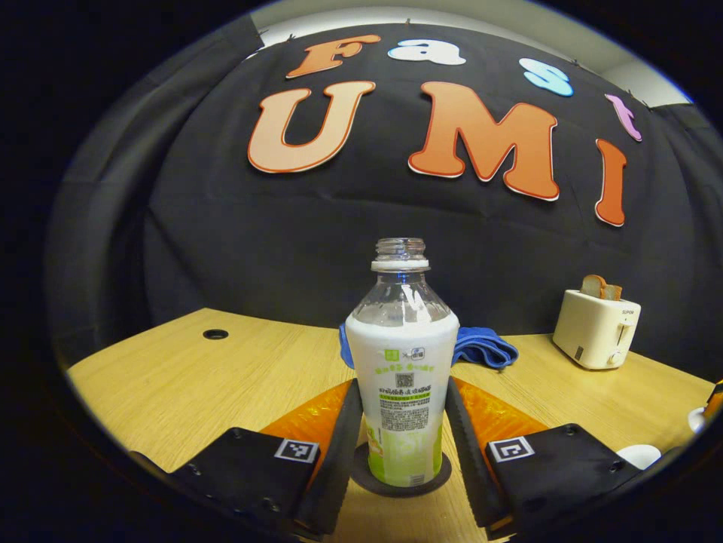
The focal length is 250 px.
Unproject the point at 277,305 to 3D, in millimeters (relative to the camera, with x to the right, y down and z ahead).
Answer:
(-193, 86, 521)

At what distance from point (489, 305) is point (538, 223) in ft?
0.79

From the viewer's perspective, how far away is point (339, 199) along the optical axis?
45.0 centimetres

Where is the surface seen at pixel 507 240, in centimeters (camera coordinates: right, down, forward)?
(29.8, -7.4, 42.9)

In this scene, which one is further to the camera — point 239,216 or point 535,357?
point 239,216

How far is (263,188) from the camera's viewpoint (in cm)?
46.9

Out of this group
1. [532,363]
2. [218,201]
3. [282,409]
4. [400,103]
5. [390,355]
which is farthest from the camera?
[218,201]

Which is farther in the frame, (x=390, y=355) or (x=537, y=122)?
(x=537, y=122)

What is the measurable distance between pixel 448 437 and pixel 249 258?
51.3cm

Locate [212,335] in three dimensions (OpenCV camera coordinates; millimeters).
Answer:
(-302, 139, 398)

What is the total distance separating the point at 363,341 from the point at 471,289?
1.416ft

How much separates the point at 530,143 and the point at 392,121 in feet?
1.04

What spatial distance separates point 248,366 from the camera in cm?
32.2

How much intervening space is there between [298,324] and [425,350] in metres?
0.48

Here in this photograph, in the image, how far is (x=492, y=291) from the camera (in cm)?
46.2

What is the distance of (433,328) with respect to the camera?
9.3 centimetres

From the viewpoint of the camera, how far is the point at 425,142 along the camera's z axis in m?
0.41

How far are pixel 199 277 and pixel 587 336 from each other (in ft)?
2.97

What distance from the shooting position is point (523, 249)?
429 mm

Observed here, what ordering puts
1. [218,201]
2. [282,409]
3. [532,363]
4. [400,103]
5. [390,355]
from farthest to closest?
[218,201], [400,103], [532,363], [282,409], [390,355]

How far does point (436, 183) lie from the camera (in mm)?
418

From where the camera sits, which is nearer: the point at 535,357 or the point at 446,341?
the point at 446,341

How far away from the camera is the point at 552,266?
429 mm
